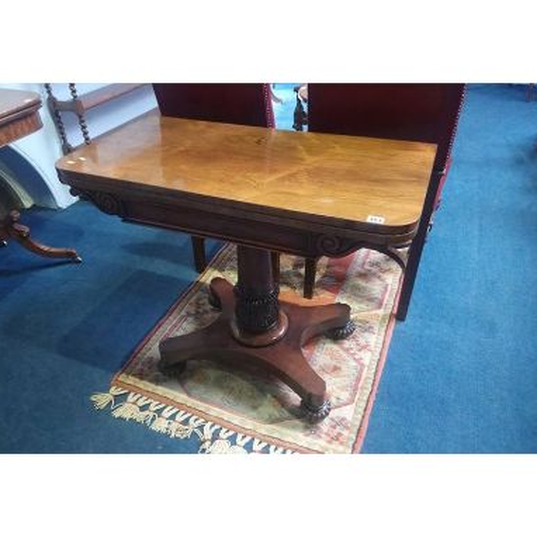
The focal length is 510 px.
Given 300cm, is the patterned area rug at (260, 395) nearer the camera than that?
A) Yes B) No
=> A
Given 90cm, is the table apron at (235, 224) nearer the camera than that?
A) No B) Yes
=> A
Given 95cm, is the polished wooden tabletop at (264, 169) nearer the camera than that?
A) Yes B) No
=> B
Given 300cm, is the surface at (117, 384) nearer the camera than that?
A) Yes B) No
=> A
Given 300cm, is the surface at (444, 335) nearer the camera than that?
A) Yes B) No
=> A
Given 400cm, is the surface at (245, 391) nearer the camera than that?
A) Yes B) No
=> A
